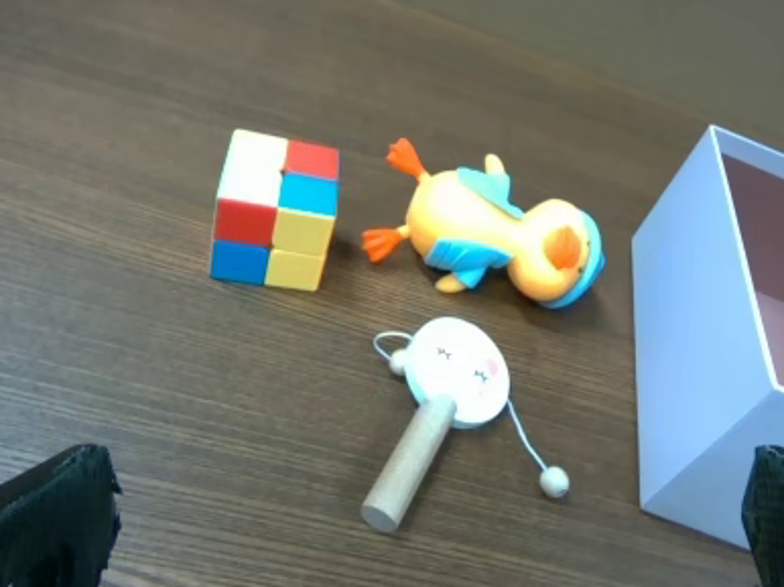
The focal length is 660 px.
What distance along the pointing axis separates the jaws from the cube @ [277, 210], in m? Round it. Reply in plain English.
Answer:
0.18 metres more.
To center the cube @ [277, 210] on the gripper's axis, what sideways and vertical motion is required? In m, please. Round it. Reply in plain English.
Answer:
It's 0.06 metres left and 0.04 metres down in the gripper's frame.
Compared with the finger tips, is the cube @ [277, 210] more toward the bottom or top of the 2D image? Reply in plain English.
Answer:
The cube @ [277, 210] is closer to the top edge than the finger tips.
